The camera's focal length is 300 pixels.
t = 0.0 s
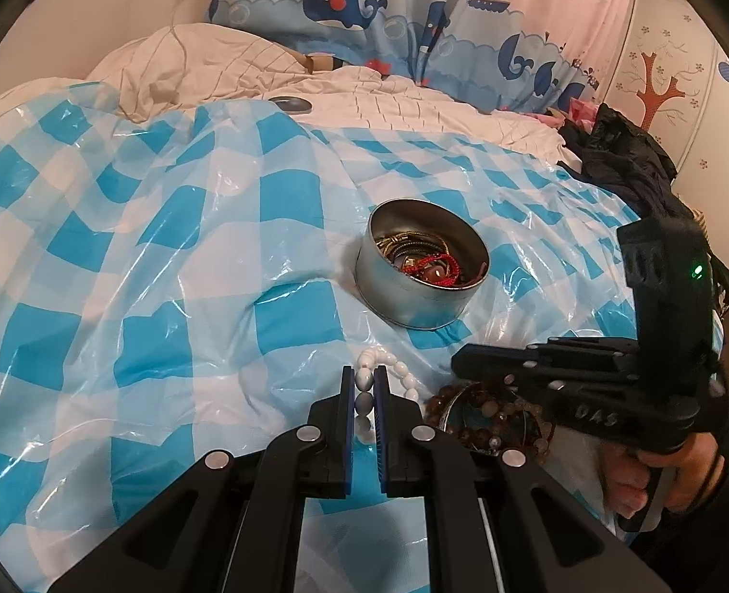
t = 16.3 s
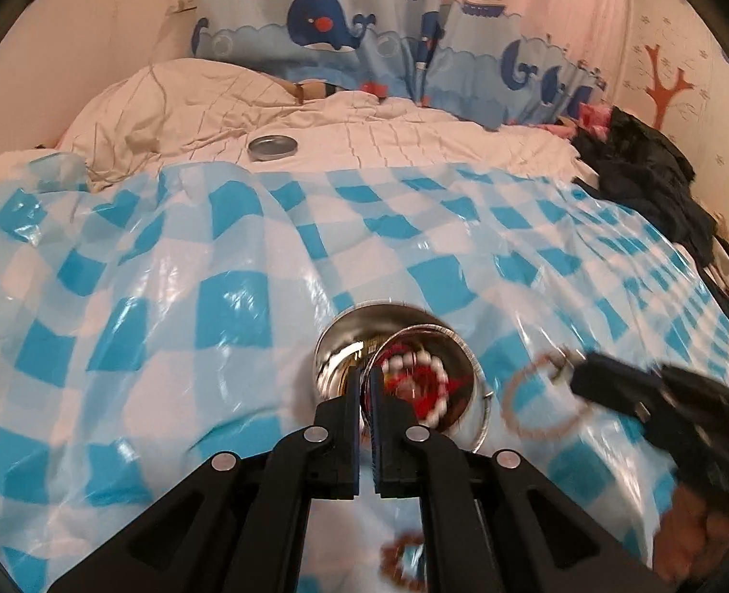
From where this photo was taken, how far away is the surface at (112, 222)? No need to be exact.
26cm
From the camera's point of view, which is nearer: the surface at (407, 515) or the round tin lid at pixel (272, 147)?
The surface at (407, 515)
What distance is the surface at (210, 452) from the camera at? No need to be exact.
14cm
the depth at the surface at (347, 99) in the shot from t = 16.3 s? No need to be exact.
72cm
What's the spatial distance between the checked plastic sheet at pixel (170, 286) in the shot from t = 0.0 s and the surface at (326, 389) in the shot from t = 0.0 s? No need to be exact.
12cm
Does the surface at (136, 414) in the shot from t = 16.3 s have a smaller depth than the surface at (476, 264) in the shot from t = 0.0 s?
Yes
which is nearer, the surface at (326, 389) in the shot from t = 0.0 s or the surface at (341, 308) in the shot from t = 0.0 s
The surface at (326, 389) in the shot from t = 0.0 s
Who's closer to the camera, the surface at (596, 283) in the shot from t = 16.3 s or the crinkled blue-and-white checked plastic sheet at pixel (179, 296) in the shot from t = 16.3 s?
The crinkled blue-and-white checked plastic sheet at pixel (179, 296) in the shot from t = 16.3 s
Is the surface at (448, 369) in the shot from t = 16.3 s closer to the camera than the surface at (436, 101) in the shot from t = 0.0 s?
Yes
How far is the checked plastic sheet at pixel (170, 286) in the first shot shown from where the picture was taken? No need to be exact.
16cm
